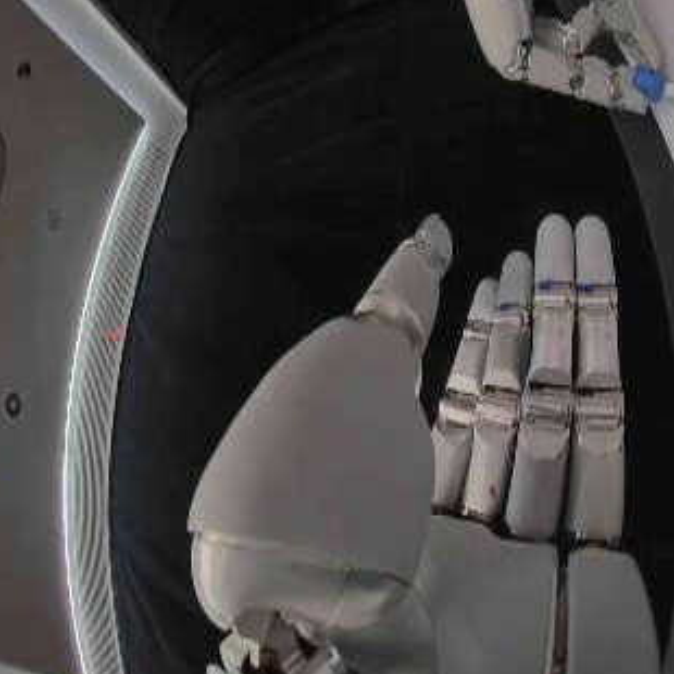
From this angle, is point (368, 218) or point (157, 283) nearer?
point (368, 218)

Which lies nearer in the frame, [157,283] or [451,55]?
[451,55]

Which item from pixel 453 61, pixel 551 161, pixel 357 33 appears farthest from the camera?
pixel 357 33

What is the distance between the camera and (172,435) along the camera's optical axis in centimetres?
90.0

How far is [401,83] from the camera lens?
35.08 inches

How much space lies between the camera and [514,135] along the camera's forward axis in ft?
2.125

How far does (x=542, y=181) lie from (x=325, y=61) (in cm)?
105.1

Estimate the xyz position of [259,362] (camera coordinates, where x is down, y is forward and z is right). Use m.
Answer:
(0.054, 0.820, -0.215)

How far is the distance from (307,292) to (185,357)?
48.5 centimetres

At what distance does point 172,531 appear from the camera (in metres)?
0.809

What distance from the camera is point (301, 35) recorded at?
1291 mm

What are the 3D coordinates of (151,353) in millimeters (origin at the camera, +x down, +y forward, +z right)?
(47, 1064, -732)

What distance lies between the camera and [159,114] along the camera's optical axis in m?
1.391

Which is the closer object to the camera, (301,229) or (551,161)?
(551,161)

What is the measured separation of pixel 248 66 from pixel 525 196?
62.25 inches

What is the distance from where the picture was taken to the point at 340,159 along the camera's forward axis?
2.957ft

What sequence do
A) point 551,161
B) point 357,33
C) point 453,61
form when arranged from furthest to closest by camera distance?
point 357,33 → point 453,61 → point 551,161

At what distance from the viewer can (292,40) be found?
130.6 centimetres

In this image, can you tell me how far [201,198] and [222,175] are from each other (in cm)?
12.7

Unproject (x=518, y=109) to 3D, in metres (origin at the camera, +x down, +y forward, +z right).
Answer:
(-0.546, 0.660, 0.501)

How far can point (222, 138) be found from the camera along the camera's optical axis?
1296 millimetres

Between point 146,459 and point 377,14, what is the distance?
179.1cm

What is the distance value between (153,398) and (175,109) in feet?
4.484
